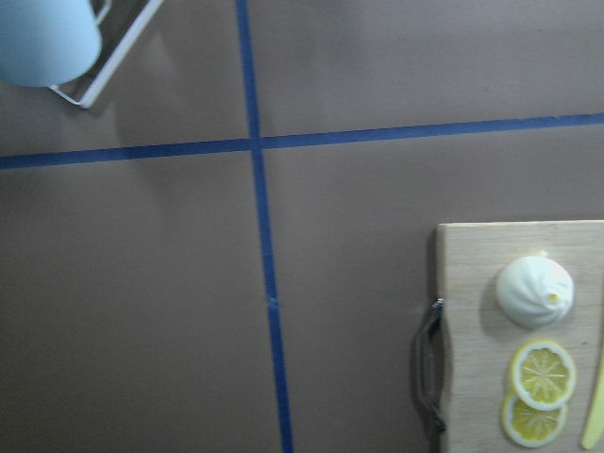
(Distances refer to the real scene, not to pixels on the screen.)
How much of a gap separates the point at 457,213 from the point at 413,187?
0.044 meters

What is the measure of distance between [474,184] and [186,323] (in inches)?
10.59

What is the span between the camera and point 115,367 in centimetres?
35.6

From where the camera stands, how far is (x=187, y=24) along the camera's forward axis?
35.3 cm

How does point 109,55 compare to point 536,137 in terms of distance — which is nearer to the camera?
point 109,55

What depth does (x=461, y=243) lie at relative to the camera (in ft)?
1.188

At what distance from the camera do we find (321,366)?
37.0 cm

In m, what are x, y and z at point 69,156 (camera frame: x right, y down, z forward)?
(-0.185, -0.058, 0.348)

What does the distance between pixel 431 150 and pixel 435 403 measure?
8.50 inches

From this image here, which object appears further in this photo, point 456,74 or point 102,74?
point 456,74

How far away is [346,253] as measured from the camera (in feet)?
1.212

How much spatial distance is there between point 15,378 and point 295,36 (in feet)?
1.173

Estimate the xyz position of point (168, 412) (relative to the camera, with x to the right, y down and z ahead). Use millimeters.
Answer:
(-110, 151, 360)

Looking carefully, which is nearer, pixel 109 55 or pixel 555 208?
pixel 109 55

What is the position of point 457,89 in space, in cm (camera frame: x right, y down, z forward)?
(13.2, -11.9, 37.4)

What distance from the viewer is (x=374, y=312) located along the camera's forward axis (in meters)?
0.373

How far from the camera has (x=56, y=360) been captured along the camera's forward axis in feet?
1.153

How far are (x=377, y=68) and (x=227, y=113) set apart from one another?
5.14 inches

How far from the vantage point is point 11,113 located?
34.3 cm

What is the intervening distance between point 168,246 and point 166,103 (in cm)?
11.6

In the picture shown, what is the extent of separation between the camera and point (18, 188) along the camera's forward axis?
1.133 ft
